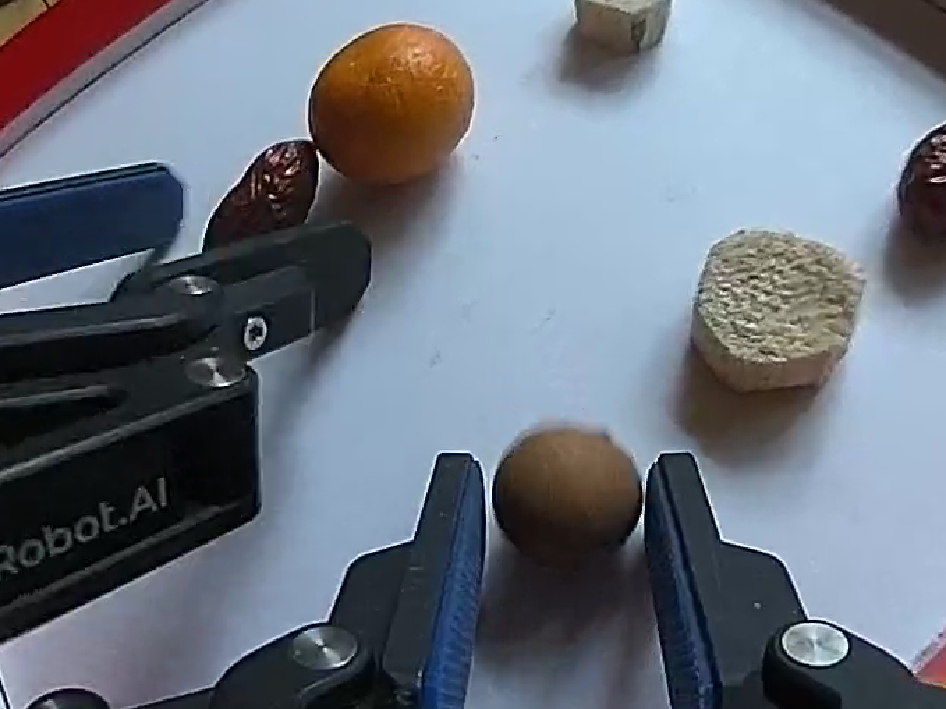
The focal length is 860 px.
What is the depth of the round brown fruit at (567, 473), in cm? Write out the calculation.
True span ~ 2.0 cm
Edge pixels: (567, 425), (567, 562)
Apparent span = 562 - 425 = 137 px
Depth = focal length * true span / apparent span = 860 * 2.0 / 137 = 12.6 cm
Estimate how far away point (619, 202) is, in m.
0.168
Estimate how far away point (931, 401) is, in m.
0.134
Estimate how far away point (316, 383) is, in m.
0.158
